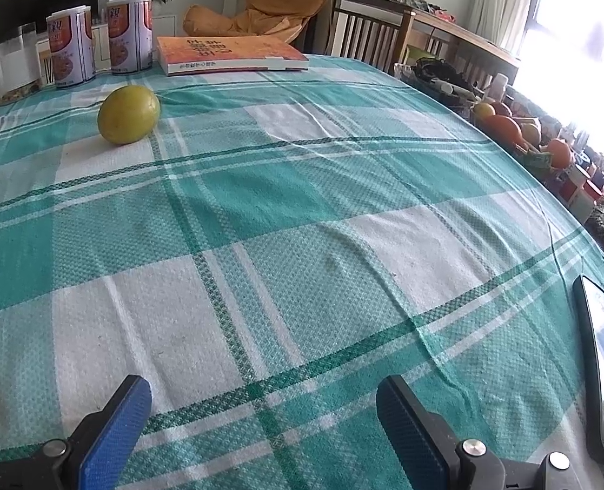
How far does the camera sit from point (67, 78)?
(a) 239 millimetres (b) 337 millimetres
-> (b) 337 millimetres
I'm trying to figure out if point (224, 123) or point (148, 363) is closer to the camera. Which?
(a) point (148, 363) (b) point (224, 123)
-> (a) point (148, 363)
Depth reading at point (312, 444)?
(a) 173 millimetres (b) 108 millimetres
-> (b) 108 millimetres
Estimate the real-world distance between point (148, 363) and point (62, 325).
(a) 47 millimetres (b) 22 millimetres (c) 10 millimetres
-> (a) 47 millimetres
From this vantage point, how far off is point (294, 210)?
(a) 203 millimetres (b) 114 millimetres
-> (a) 203 millimetres
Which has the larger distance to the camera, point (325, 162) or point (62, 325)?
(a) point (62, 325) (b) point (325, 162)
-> (b) point (325, 162)
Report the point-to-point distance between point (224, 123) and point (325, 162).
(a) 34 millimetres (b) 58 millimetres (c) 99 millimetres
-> (c) 99 millimetres
